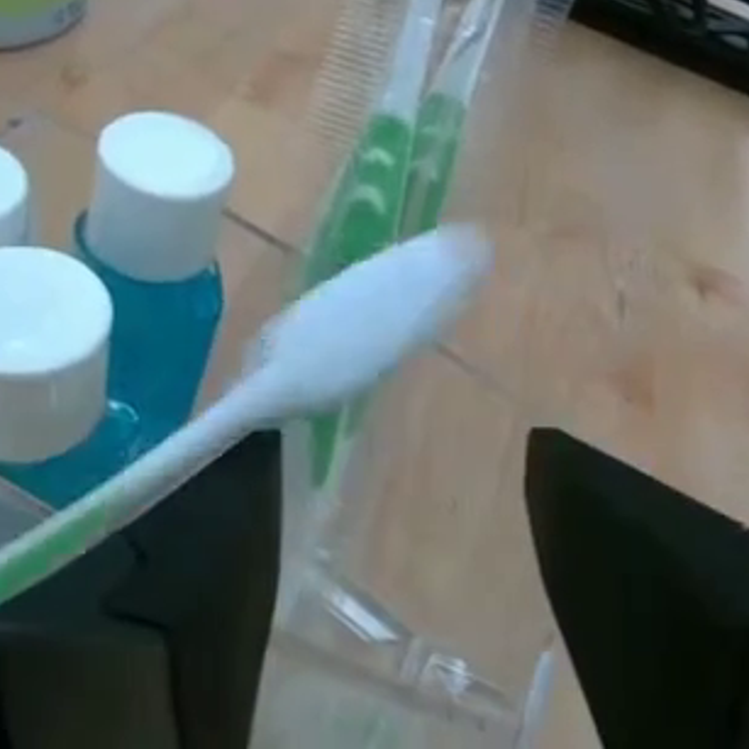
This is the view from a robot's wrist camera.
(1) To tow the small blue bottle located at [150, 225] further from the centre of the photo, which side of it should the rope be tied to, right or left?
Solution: Left
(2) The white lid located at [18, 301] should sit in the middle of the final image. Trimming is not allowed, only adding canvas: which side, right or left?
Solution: Left
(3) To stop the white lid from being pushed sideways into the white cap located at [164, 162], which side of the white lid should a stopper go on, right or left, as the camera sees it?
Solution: Right
